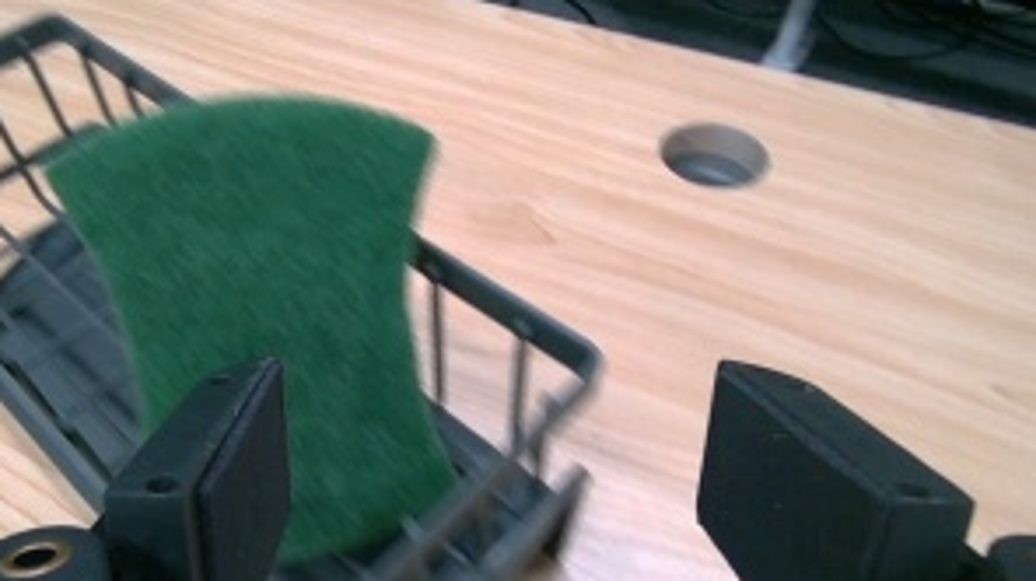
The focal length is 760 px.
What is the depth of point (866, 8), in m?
1.587
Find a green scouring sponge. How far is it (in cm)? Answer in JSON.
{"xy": [239, 201], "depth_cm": 16.8}
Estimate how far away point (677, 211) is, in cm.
33.3
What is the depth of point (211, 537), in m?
0.073
